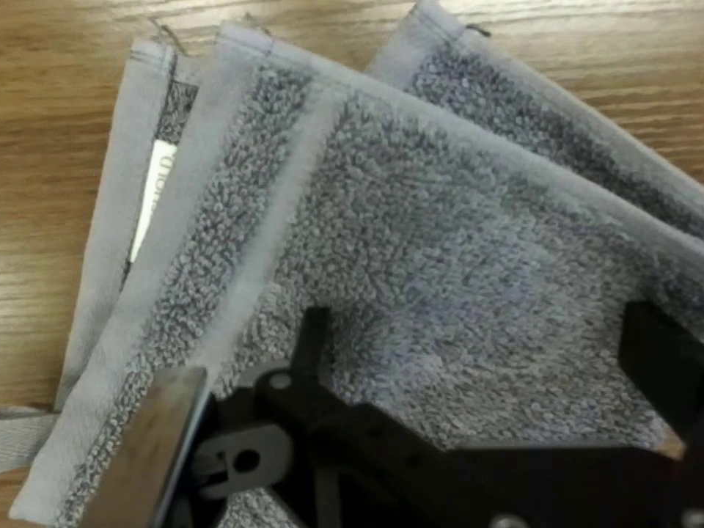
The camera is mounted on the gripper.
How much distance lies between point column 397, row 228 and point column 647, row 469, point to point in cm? ~9.3 centimetres
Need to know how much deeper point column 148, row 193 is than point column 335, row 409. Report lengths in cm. Estimated 7.2 centimetres.
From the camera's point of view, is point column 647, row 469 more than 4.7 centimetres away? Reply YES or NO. YES.
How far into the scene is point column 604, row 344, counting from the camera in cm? Somewhere near 16.2 centimetres.
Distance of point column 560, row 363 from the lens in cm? Roughly 16.6 centimetres from the viewpoint.
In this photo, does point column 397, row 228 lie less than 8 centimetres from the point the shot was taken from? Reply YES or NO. NO.
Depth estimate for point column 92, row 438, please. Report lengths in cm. Somewhere near 18.1 centimetres.
